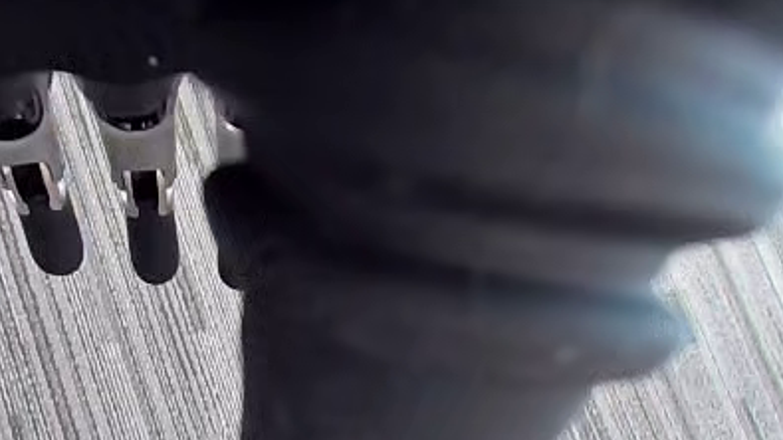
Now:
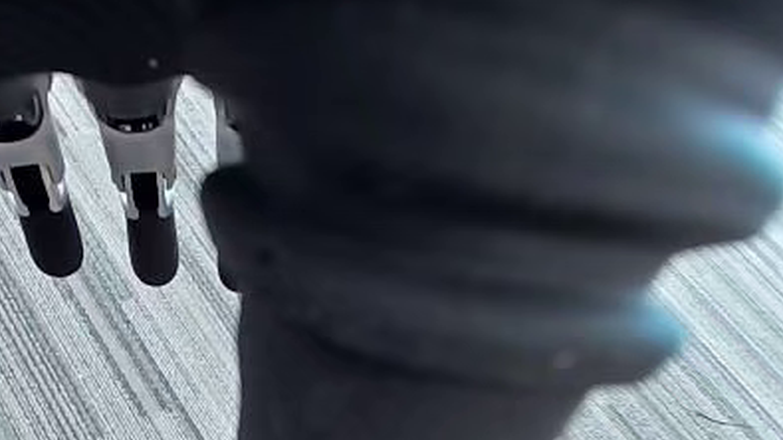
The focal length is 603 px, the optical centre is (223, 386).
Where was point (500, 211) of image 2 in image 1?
on the gripper
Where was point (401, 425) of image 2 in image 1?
on the gripper
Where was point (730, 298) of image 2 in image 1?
out of view
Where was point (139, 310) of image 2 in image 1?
hidden
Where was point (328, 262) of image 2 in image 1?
on the gripper
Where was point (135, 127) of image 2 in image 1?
on the gripper
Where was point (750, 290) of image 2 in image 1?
out of view
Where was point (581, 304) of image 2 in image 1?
on the gripper
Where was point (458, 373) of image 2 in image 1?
on the gripper
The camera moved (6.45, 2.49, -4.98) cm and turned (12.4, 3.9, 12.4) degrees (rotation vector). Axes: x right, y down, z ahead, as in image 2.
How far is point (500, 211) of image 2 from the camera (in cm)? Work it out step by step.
In image 1: it moves with the camera, so can't triangulate
Depth ≈ 4.1 cm
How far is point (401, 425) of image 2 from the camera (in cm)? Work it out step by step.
In image 1: it moves with the camera, so can't triangulate
Depth ≈ 4.6 cm
